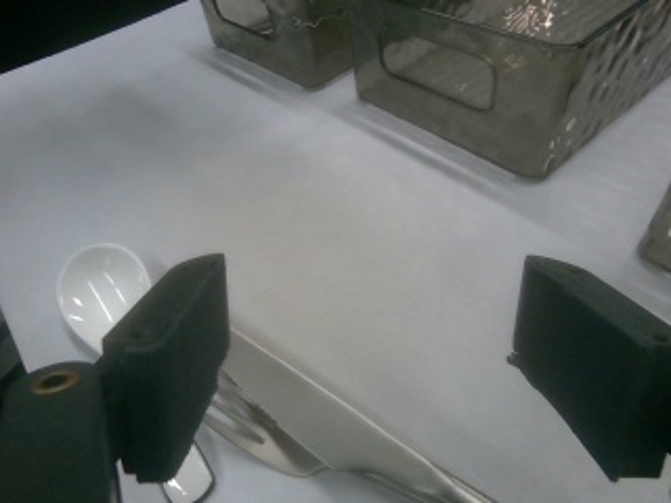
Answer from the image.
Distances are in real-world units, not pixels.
What's the as-the-crow-flies distance from the spot at pixel (191,55) to the spot at pixel (506,418)? roughly 39.8cm
Estimate depth: the spot at pixel (506,418). roughly 17.2cm
What distance separates the spot at pixel (246,327) from the camera? roughly 21.4cm
Find the distance between the spot at pixel (412,185) and the camera. roughly 26.4cm
depth of the spot at pixel (191,55) roughly 41.7cm
The spot at pixel (177,418) — depth? roughly 7.0cm
